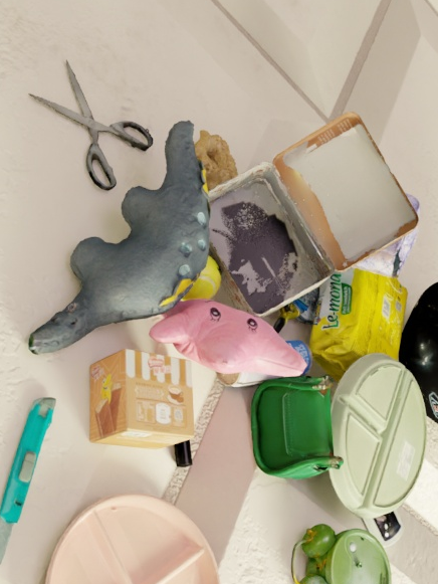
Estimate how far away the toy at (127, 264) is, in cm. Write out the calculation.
Edge pixels: (194, 145), (30, 350)
True size ≈ 31.0 cm
Apparent size = √((194 − 30)² + (350 − 145)²) = 263 px
Focal length ≈ 920 px
Depth = focal length × true size ÷ apparent size = 920 × 31.0 ÷ 263 = 108.4 cm
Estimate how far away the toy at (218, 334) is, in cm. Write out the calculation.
Edge pixels: (161, 319), (306, 370)
True size ≈ 18.3 cm
Apparent size = √((306 − 161)² + (370 − 319)²) = 154 px
Depth = focal length × true size ÷ apparent size = 920 × 18.3 ÷ 154 = 109.3 cm
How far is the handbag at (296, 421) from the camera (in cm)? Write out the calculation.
Edge pixels: (297, 377), (297, 479)
True size ≈ 13.2 cm
Apparent size = 479 − 377 = 102 px
Depth = focal length × true size ÷ apparent size = 920 × 13.2 ÷ 102 = 119.1 cm
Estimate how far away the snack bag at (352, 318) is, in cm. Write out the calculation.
Edge pixels: (337, 272), (337, 382)
True size ≈ 16.0 cm
Apparent size = 382 − 272 = 110 px
Depth = focal length × true size ÷ apparent size = 920 × 16.0 ÷ 110 = 133.8 cm
